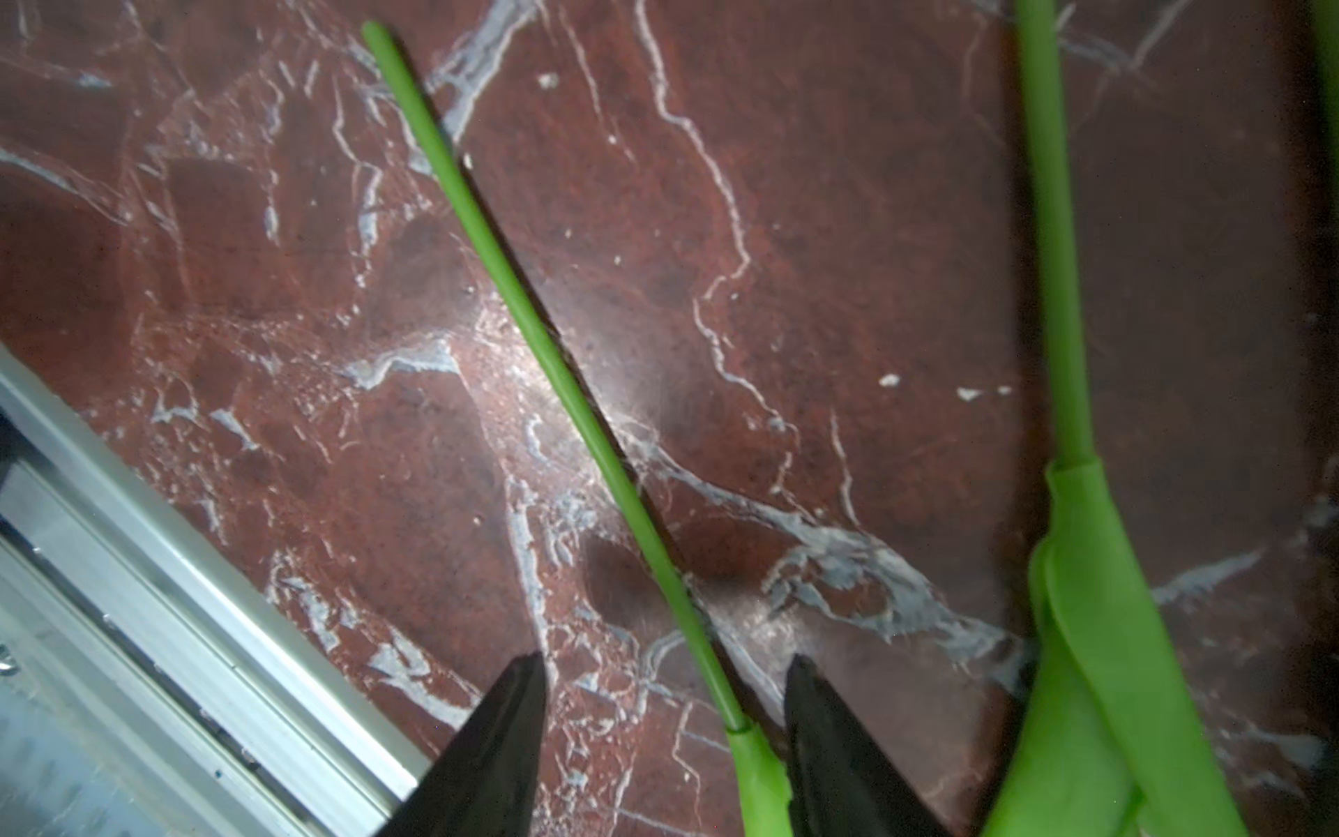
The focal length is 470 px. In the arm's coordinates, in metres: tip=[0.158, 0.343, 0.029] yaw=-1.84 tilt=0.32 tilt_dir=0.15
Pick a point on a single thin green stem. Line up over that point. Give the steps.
Single thin green stem: pixel (551, 348)
Where the gripper would land: (672, 616)
Error right in the picture ≈ -0.028 m
Error up in the picture ≈ 0.061 m
Picture right, in the arm's axes = (cos(yaw), sin(yaw)) = (cos(-1.84), sin(-1.84)) = (-0.266, -0.964)
Picture up, in the arm's axes = (-sin(yaw), cos(yaw)) = (0.964, -0.266)
Move = error right * picture right + error up * picture up = -0.028 * (-0.266, -0.964) + 0.061 * (0.964, -0.266) = (0.066, 0.011) m
Goal = tip + move = (0.158, 0.343) + (0.066, 0.011) = (0.224, 0.354) m
Distance to move = sqrt(0.066^2 + 0.011^2) = 0.067 m
Lined up before the move (within 0.02 m)? 0.067 >= 0.02, so no
